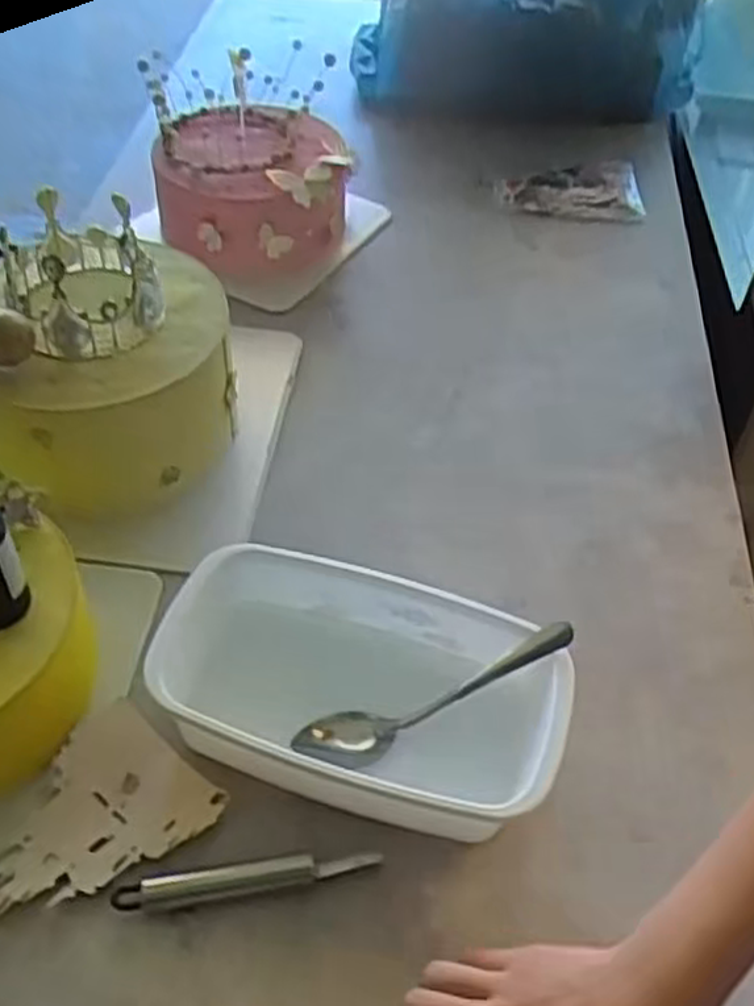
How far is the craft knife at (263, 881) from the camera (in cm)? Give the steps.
Opposite edges: (110, 903), (383, 857)
Real size across the line of sight ≈ 14.6 cm
Size in pixels = √((383 − 110)² + (903 − 857)²) = 277 px
Focal length ≈ 960 px
Depth = focal length × real size / size in pixels = 960 × 14.6 / 277 = 50.6 cm
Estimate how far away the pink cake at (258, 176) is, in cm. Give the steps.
Opposite edges: (245, 49), (245, 276)
Real size across the line of sight ≈ 20.7 cm
Size in pixels = 276 − 49 = 227 px
Depth = focal length × real size / size in pixels = 960 × 20.7 / 227 = 87.5 cm
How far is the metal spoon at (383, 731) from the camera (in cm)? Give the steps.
Opposite edges: (294, 751), (573, 637)
Real size across the line of sight ≈ 17.4 cm
Size in pixels = √((573 − 294)² + (751 − 637)²) = 301 px
Depth = focal length × real size / size in pixels = 960 × 17.4 / 301 = 55.5 cm
